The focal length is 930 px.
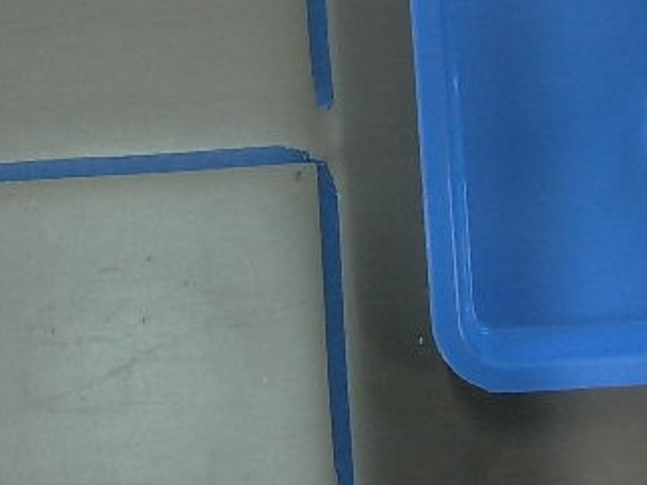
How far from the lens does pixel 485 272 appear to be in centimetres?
49.8

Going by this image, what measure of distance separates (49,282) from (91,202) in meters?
0.049

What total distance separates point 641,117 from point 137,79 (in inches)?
10.40

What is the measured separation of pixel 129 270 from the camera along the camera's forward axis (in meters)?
0.498

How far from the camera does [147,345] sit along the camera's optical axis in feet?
1.652

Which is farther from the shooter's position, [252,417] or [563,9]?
[252,417]

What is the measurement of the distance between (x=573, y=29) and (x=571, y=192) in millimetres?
84

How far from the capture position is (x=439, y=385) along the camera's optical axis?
0.508m

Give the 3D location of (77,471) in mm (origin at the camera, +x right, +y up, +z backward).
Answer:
(-134, -124, -513)

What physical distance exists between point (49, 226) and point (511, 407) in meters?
0.265

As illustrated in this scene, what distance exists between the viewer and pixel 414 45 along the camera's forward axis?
0.450 metres

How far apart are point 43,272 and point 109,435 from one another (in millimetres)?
95

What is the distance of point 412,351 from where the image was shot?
1.657 feet

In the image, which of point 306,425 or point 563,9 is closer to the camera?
point 563,9

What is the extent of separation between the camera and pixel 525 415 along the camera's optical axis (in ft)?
1.675

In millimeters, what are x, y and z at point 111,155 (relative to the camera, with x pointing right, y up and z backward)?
(-113, 46, -489)

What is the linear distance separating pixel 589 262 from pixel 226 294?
19.2cm

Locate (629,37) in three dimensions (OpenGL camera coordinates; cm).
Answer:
(15.8, 10.6, -48.1)

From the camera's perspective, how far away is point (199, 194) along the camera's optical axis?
492 millimetres

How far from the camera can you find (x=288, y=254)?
49.7cm
